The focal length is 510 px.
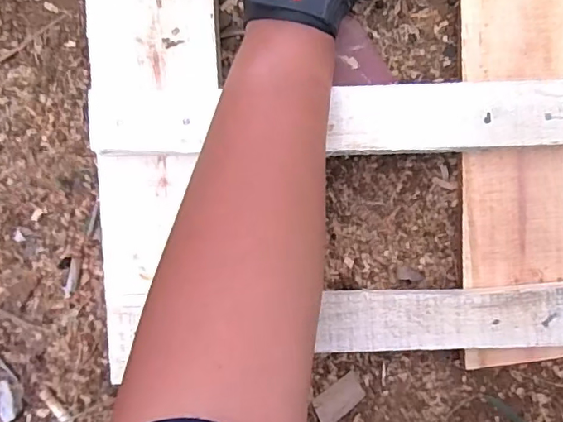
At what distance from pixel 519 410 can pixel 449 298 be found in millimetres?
122

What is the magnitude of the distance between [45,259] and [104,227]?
7.1cm

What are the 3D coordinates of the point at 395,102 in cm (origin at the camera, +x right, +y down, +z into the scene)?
(8.2, -7.8, 35.1)

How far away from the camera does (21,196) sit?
42.9 centimetres

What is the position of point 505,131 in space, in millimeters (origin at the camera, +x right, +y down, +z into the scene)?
(162, -58, 344)

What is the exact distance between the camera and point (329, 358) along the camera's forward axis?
0.412 meters

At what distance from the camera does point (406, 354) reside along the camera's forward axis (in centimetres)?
40.4

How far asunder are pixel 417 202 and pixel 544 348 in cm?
15.0

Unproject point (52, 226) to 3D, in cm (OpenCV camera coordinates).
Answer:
(-17.6, 1.1, 43.2)

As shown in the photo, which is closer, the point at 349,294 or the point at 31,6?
the point at 349,294

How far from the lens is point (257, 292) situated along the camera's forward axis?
0.258m

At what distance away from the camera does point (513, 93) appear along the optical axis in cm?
34.0

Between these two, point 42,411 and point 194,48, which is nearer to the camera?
point 194,48

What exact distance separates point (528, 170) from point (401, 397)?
0.672 ft

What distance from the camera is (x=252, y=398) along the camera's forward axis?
24.5 centimetres

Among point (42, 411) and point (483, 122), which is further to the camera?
point (42, 411)

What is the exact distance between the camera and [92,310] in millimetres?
419

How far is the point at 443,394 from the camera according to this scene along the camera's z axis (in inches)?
15.63

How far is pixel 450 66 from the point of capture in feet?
1.249

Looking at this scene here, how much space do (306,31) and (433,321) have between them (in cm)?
22.2
